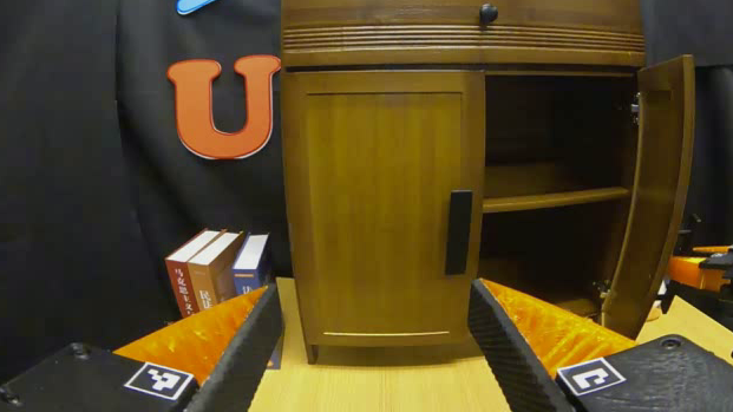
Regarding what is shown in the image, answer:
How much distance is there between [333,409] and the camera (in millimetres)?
558

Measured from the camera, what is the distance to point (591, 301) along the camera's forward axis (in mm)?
628

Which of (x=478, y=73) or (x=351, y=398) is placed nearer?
(x=478, y=73)

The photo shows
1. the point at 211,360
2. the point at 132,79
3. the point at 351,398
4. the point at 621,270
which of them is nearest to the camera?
the point at 211,360

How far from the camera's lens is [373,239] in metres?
0.54

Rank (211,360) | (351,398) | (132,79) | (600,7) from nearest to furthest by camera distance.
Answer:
(211,360)
(600,7)
(351,398)
(132,79)

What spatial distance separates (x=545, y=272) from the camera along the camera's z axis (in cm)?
78.1

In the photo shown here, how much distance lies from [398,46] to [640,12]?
391mm

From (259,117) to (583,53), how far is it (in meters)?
0.75

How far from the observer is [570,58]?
0.42m

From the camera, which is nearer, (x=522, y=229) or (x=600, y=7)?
(x=600, y=7)

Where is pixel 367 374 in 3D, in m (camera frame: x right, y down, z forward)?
(0.000, 0.366, 0.649)

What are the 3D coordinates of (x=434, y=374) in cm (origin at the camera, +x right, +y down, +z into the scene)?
(11.9, 36.2, 63.0)

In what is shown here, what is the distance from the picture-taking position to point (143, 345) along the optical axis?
101mm

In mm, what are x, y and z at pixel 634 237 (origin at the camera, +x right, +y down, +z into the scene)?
(407, 82, 480)

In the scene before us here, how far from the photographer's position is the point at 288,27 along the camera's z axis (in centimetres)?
42.3

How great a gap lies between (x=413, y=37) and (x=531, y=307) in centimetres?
40.9

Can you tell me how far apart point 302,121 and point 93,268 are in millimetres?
739

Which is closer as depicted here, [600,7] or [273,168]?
[600,7]

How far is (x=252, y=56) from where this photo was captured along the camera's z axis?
2.779ft

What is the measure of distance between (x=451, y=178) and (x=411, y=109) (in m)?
0.12

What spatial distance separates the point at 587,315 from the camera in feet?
1.94

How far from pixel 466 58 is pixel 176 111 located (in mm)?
783
